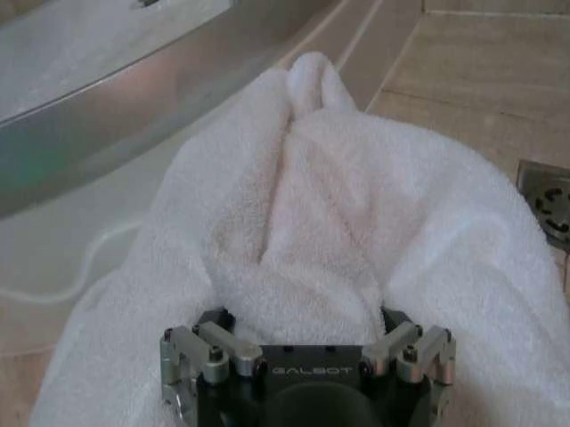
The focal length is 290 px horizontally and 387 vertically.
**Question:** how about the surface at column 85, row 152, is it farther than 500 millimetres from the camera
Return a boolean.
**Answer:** false

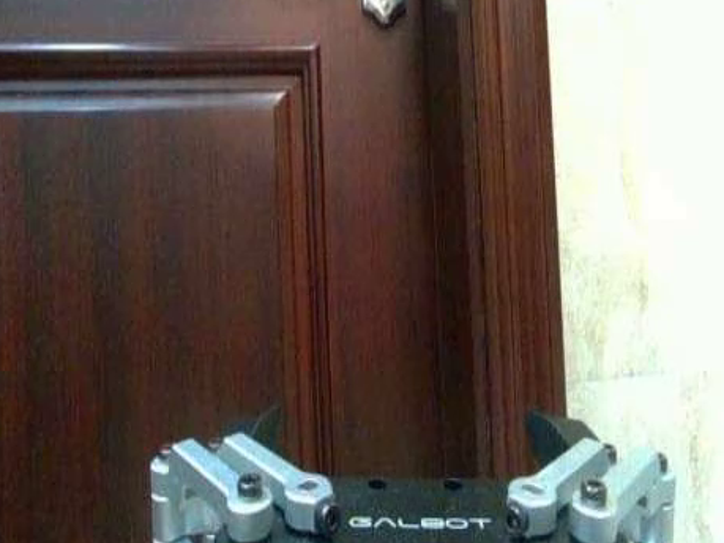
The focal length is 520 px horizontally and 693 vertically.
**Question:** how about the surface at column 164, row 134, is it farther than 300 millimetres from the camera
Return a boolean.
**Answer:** true

